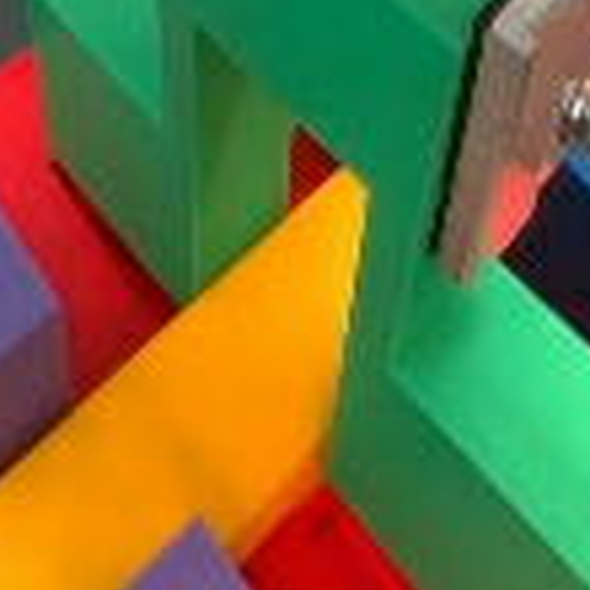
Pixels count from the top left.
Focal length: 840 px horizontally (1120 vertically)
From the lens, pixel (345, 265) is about 8 inches away.
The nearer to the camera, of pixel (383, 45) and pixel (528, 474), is pixel (383, 45).
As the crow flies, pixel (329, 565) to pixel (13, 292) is 4 inches.
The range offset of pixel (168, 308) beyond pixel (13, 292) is 3 inches.
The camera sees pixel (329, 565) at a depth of 8 inches.
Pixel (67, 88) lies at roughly 8 inches from the camera.
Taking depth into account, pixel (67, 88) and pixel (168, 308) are 2 inches apart.
